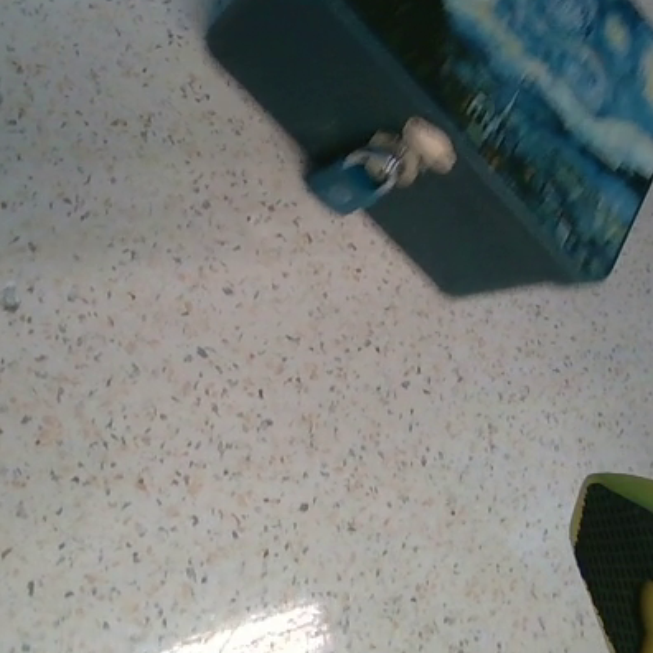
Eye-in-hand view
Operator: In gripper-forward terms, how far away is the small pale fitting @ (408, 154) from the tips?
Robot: 0.156 meters
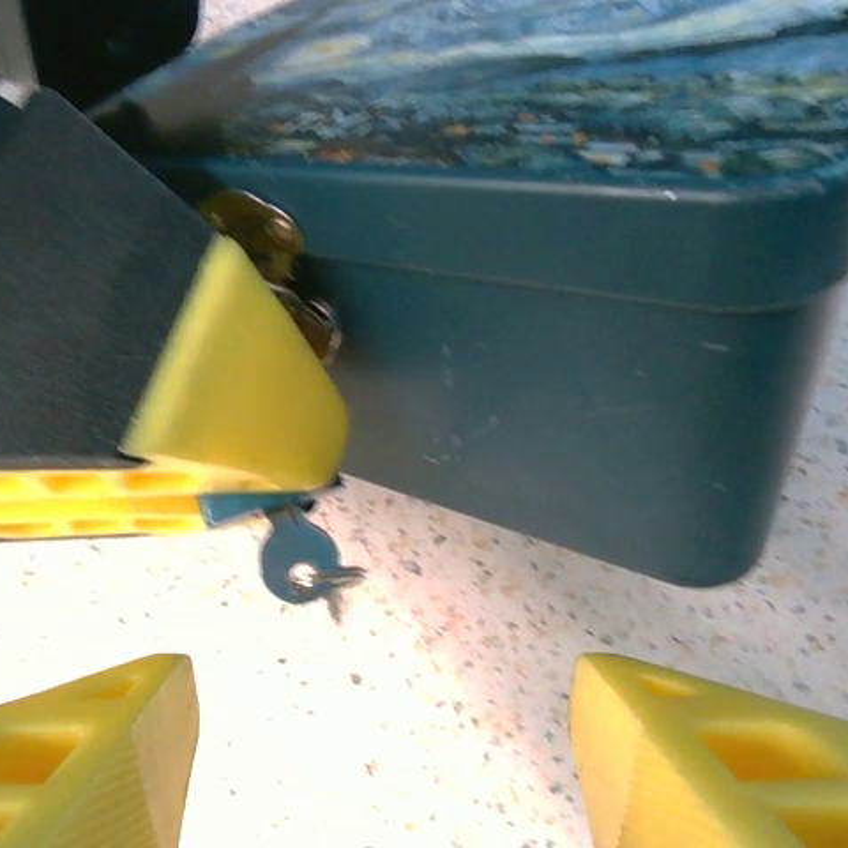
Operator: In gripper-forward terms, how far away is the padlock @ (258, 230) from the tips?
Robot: 0.055 meters
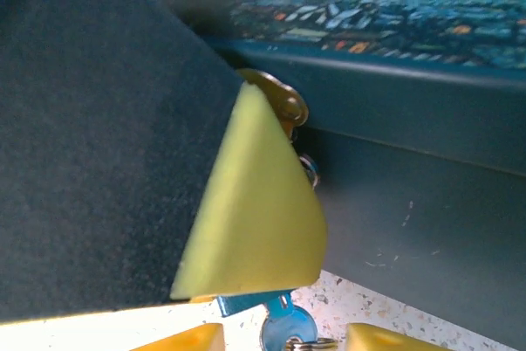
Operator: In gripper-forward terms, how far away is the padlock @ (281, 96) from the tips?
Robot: 0.007 meters
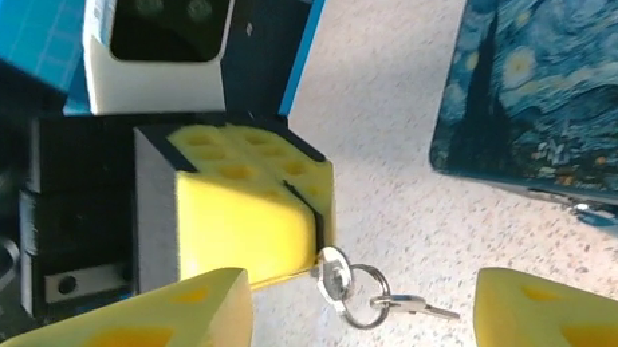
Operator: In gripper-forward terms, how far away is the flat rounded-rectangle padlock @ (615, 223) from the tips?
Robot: 0.132 meters
